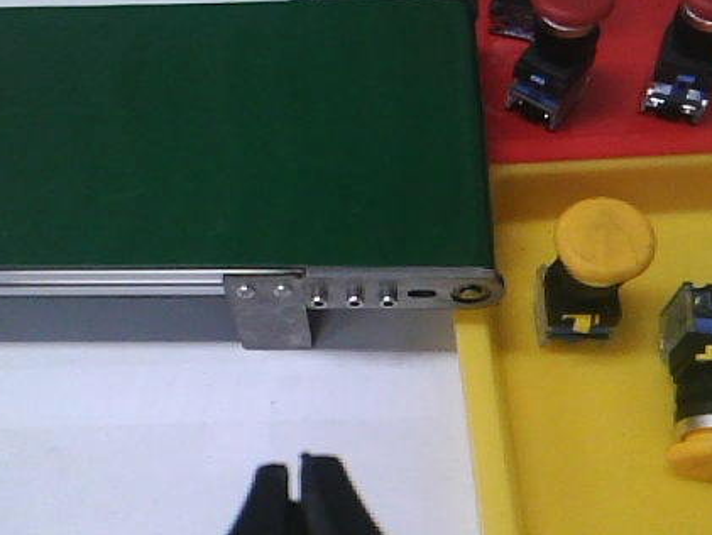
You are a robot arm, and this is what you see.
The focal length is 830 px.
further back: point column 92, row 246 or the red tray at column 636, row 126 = the red tray at column 636, row 126
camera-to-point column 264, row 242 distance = 34.5 cm
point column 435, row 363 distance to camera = 39.5 cm
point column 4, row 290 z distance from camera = 34.8 cm
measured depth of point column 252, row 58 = 39.5 cm
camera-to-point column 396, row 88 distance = 38.5 cm
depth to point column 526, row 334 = 39.8 cm
